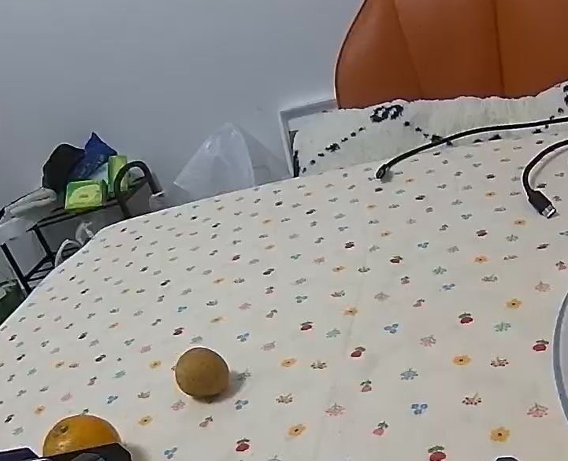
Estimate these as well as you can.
[request] the depth at the surface at (396, 230)?
[reply] Roughly 39.2 centimeters.
[request] the depth at the surface at (294, 396)?
[reply] Roughly 27.0 centimeters.
[request] the depth at the surface at (477, 261)?
[reply] Roughly 32.4 centimeters.
[request] the depth at the surface at (465, 323)?
[reply] Roughly 27.8 centimeters.
[request] the depth at the surface at (1, 187)?
[reply] Roughly 221.3 centimeters.
[request] the depth at the surface at (62, 252)?
[reply] Roughly 187.7 centimeters.
[request] Estimate the distance from the camera to the surface at (28, 121).
[reply] Roughly 203.7 centimeters.
[request] In the actual world, the surface at (396, 230) is how far from the surface at (294, 396)?
[reply] Roughly 16.1 centimeters.
